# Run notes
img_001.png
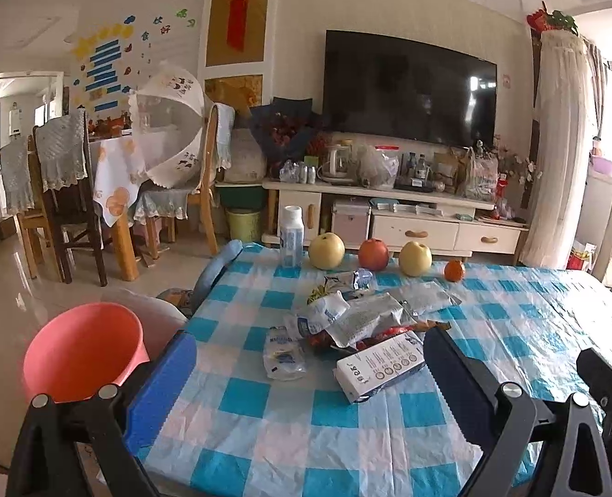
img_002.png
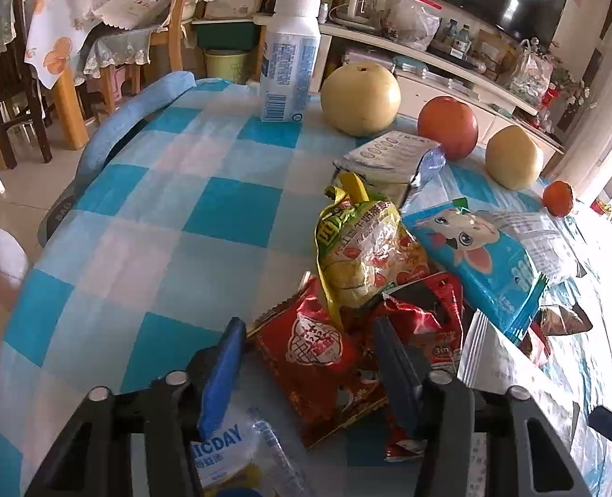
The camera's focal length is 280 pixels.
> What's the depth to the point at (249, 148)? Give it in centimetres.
approximately 23cm
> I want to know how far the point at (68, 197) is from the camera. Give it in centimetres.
approximately 21cm
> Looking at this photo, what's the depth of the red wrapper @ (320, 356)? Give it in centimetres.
approximately 11cm
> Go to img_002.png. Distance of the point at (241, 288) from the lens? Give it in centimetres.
approximately 15cm
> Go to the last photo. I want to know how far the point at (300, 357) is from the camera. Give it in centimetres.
approximately 11cm
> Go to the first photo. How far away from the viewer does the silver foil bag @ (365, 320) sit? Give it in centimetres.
approximately 37cm
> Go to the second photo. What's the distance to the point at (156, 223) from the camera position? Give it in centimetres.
approximately 17cm
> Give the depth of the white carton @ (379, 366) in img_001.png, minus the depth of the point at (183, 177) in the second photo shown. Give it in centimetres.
12cm
